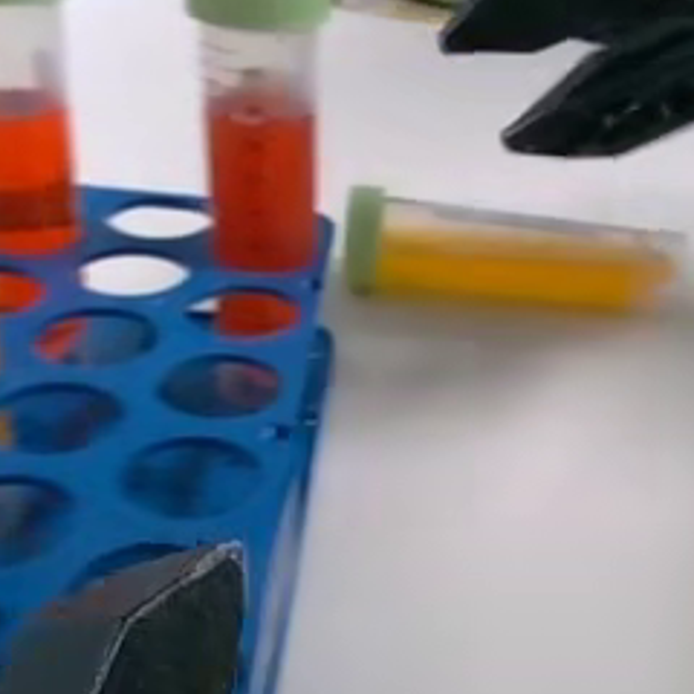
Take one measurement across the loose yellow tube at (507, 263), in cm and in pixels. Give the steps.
Actual size ≈ 3.1 cm
Opposite edges: (502, 306), (515, 214)
Size in the image = sqrt((515 - 502)^2 + (306 - 214)^2) = 93 px
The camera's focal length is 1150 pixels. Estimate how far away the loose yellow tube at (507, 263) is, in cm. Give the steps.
Depth = focal length * actual size / size in the image = 1150 * 3.1 / 93 = 38.3 cm
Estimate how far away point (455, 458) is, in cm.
31.5
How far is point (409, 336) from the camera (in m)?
0.37
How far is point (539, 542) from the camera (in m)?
0.29
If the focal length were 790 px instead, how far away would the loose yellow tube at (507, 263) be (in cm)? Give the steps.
Depth = focal length * actual size / size in the image = 790 * 3.1 / 93 = 26.3 cm
